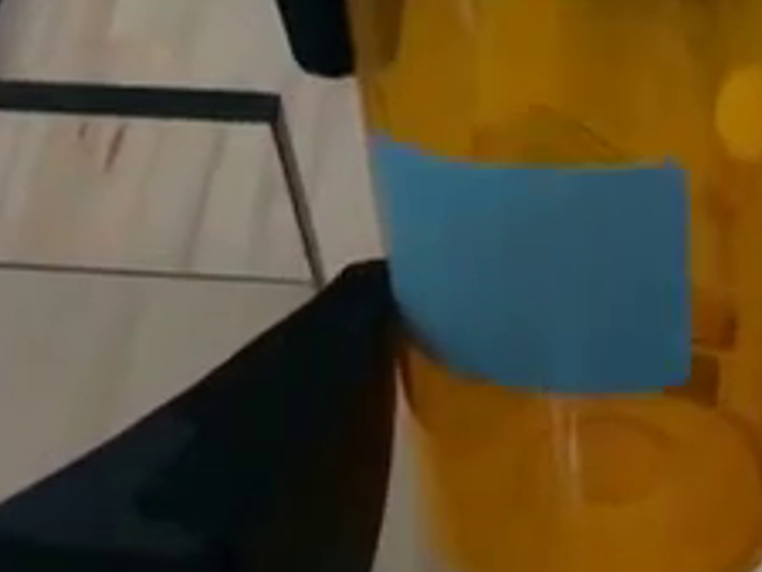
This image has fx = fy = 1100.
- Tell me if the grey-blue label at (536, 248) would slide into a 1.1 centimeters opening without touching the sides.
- No
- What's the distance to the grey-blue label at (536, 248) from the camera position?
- Roughly 0.087 meters
